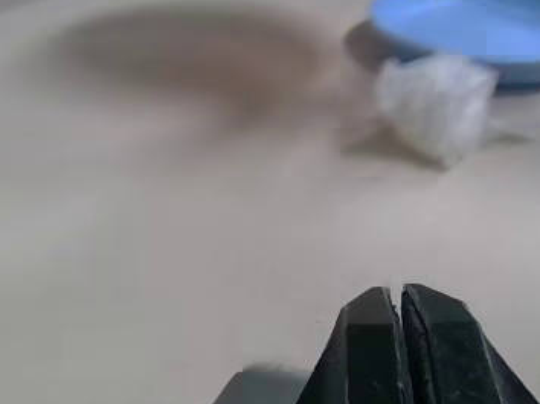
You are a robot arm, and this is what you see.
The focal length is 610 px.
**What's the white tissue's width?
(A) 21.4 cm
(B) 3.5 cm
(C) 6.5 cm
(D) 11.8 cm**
C

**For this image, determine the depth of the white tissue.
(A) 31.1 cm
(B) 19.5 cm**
A

